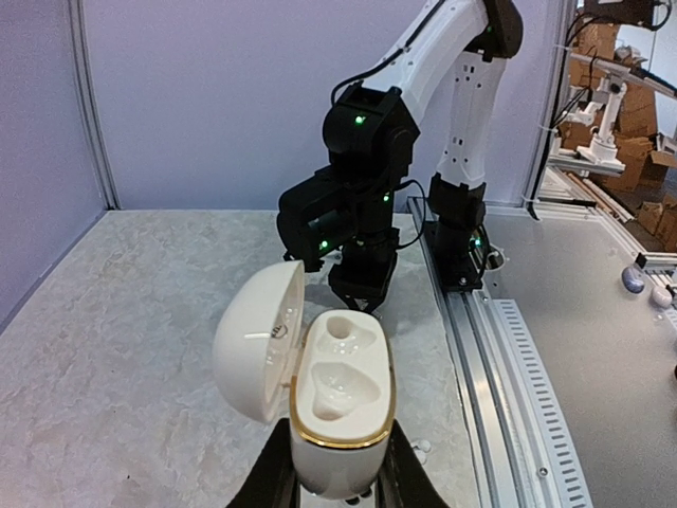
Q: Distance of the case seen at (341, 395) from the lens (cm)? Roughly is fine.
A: 7 cm.
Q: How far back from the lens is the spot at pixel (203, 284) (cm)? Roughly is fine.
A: 54 cm.
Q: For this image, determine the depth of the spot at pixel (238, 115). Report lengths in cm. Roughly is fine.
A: 69 cm.
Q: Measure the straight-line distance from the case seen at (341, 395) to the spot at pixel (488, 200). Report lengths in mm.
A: 812 mm.
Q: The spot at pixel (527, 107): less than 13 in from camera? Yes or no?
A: No.
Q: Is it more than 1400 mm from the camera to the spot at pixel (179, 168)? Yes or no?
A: No.
